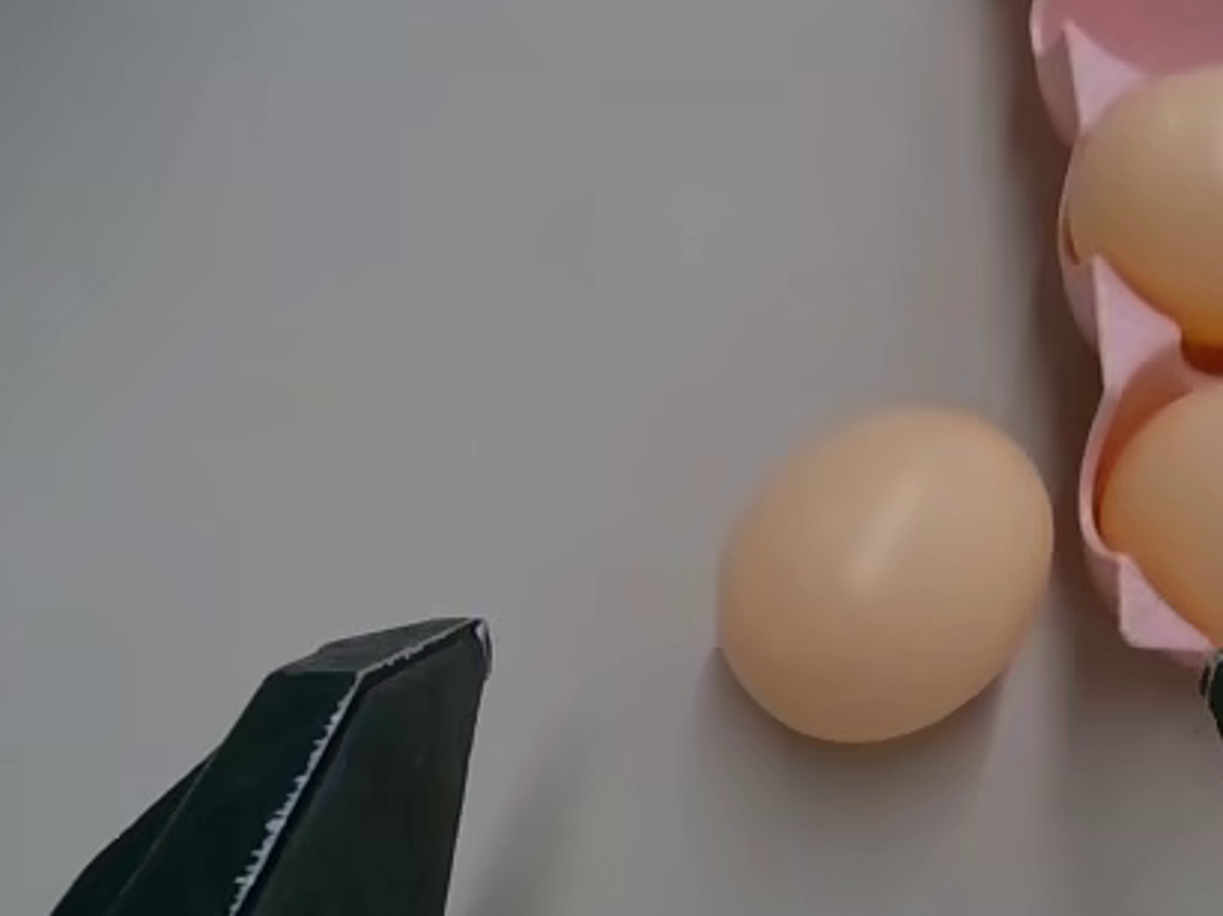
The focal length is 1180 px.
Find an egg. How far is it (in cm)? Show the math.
Position in the image: (890, 556)
Edge pixels: (758, 701), (1013, 446)
Size in pixels = sqrt((1013 - 758)**2 + (701 - 446)**2) = 361 px
Physical size ~ 4.5 cm
Distance = focal length * physical size / size in pixels = 1180 * 4.5 / 361 = 14.7 cm
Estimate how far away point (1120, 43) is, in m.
0.205
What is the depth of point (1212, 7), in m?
0.207
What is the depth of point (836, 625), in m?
0.135
